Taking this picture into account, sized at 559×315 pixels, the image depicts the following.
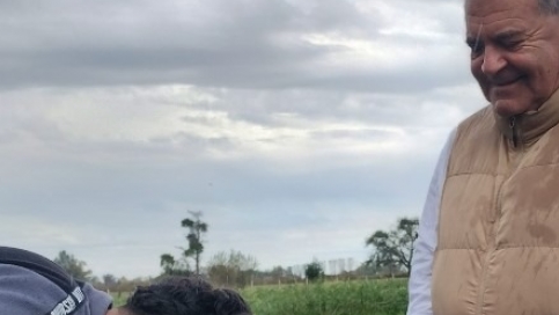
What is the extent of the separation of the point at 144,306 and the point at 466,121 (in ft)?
4.66

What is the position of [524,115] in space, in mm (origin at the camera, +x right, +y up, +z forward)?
(689, 119, 3240)

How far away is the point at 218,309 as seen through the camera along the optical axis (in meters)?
2.65

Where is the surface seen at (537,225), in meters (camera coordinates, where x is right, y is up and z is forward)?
(0.69, -0.18, 3.06)

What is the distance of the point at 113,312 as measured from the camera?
2.61 m

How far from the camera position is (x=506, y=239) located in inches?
123

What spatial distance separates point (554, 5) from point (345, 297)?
17497 millimetres

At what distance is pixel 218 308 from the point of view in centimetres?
265

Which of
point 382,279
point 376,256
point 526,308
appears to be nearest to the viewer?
point 526,308

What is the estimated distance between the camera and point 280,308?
1973cm

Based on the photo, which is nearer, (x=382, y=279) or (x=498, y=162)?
(x=498, y=162)

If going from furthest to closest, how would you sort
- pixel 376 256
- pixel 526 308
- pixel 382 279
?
pixel 376 256 → pixel 382 279 → pixel 526 308

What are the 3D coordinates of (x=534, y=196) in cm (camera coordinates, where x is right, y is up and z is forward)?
(69, -10, 311)

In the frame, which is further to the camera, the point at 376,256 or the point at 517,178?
the point at 376,256

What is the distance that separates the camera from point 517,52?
10.6 feet

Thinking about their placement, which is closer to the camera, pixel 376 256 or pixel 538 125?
pixel 538 125

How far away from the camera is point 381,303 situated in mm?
20162

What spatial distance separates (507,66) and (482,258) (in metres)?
0.55

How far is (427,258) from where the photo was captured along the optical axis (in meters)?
3.61

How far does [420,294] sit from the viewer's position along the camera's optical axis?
3.62m

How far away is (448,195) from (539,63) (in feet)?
1.59

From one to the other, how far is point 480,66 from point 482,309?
2.34ft

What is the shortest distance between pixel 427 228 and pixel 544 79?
2.21 ft
